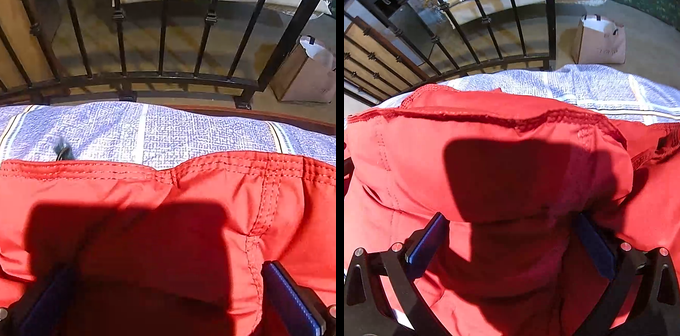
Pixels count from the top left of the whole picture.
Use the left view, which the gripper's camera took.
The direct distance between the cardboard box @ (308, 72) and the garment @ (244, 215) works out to 904 mm.
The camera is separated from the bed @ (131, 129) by 217 mm.
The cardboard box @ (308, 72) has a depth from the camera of 734 mm.
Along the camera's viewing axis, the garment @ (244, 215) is 114 mm out.
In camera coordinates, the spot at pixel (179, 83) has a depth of 795 mm.
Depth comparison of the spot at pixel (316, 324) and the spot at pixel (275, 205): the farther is the spot at pixel (275, 205).
